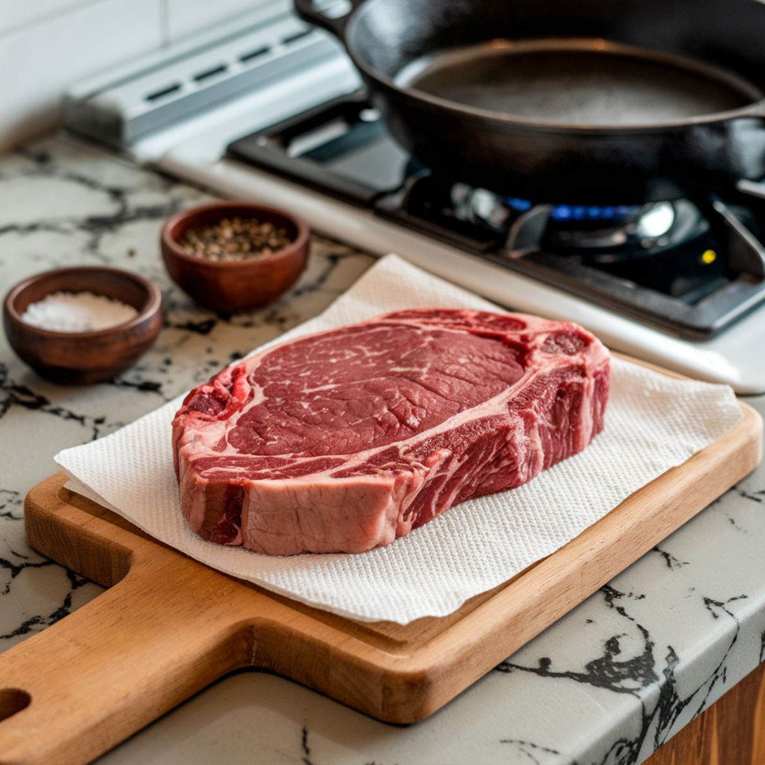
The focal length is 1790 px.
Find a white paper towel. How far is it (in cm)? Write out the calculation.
Location: (459, 531)
Opposite edges: (79, 489), (739, 416)
Size in the image = sqrt((739 - 79)^2 + (489 - 416)^2) = 664 px
Physical size ≈ 29.4 cm
Depth = focal length * physical size / size in the image = 1790 * 29.4 / 664 = 79.3 cm
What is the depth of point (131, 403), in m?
0.881
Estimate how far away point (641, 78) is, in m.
1.066
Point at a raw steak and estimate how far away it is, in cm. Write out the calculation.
Location: (384, 428)
Opposite edges: (179, 479), (607, 366)
Size in the image = sqrt((607 - 179)^2 + (479 - 366)^2) = 443 px
Physical size ≈ 19.5 cm
Depth = focal length * physical size / size in the image = 1790 * 19.5 / 443 = 78.8 cm
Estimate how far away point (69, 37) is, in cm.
112.4
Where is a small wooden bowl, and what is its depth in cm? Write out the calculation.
Location: (234, 274)
Opposite edges: (163, 259), (306, 260)
Size in the image = sqrt((306 - 163)^2 + (260 - 259)^2) = 143 px
Physical size ≈ 7.5 cm
Depth = focal length * physical size / size in the image = 1790 * 7.5 / 143 = 93.9 cm
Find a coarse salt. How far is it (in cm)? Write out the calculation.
Location: (76, 312)
Opposite edges: (23, 313), (136, 312)
Size in the image = sqrt((136 - 23)^2 + (313 - 312)^2) = 113 px
Physical size ≈ 5.7 cm
Depth = focal length * physical size / size in the image = 1790 * 5.7 / 113 = 90.3 cm
